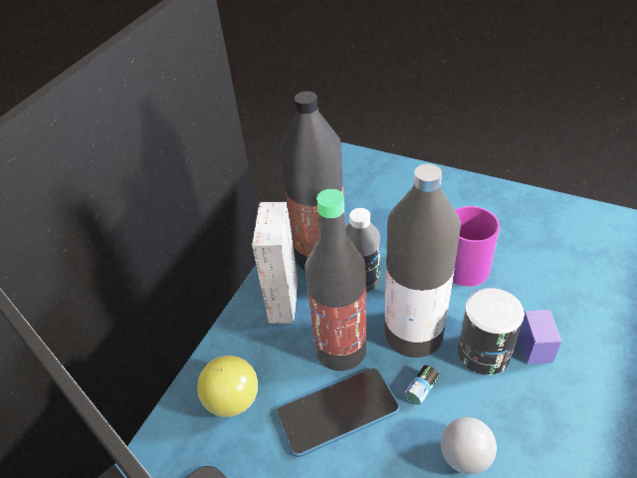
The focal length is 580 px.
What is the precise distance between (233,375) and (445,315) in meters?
0.299

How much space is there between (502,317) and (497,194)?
1.247 feet

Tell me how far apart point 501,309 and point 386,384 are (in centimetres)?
18.8

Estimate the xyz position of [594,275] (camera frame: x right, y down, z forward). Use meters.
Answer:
(0.440, 0.058, 0.929)

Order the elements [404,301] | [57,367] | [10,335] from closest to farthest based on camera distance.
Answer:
[57,367], [404,301], [10,335]

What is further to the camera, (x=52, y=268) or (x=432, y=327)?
(x=52, y=268)

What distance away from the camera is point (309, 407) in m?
0.794

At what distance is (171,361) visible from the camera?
52.49 inches

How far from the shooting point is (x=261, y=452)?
0.763 metres

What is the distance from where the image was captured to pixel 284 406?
79.7 centimetres

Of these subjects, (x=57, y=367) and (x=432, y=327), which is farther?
(x=432, y=327)

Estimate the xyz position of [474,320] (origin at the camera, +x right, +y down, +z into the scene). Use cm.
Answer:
(20.2, 10.5, 75.4)

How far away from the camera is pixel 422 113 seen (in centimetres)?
247.0

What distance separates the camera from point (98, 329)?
1.064 m

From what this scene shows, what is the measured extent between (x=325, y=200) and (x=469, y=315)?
263 millimetres

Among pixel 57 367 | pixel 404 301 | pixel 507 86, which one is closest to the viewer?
pixel 57 367

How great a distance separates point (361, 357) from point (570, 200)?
505mm

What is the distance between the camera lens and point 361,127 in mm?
2425

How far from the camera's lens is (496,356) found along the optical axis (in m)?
0.779

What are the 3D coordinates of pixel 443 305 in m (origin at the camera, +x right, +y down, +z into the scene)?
(0.166, 0.088, 0.776)

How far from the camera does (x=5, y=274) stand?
0.842m

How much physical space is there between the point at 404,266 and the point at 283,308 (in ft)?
0.779
